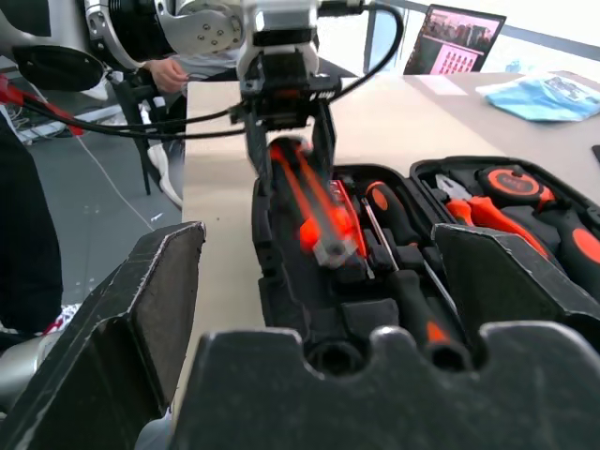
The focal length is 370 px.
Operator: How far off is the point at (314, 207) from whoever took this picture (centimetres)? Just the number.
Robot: 22.1
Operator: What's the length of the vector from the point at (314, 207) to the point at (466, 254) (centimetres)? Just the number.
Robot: 13.9
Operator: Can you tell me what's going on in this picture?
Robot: A robot arm's gripper holds a blurry orange-and-black item over an open case of hand tools on a table, seen from between the dark jaws of another gripper.
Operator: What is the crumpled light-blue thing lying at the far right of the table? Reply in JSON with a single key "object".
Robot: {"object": "disposable face mask"}
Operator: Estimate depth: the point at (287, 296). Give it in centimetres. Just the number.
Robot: 23.1
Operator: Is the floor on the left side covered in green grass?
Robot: No, the floor there is a plain grey indoor surface.
